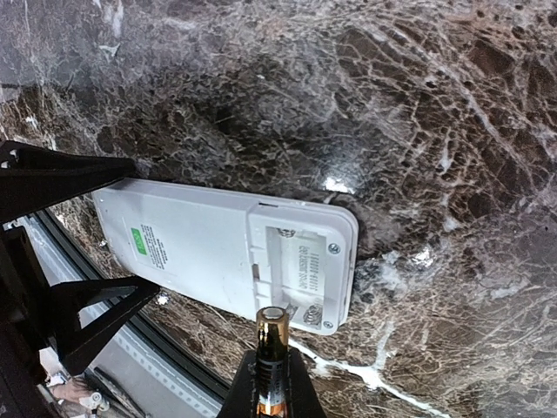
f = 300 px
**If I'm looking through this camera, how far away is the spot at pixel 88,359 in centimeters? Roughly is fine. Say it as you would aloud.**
Thirteen centimetres.

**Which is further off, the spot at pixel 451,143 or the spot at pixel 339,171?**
The spot at pixel 339,171.

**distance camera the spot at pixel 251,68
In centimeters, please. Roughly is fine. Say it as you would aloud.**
Nine centimetres.

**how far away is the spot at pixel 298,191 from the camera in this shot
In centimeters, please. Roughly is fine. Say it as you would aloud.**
Eleven centimetres.

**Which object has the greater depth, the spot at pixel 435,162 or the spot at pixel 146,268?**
The spot at pixel 146,268.

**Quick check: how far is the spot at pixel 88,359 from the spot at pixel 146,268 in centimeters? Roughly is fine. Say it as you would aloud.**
Seven centimetres.

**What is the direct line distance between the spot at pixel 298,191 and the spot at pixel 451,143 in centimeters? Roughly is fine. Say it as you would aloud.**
Five centimetres.

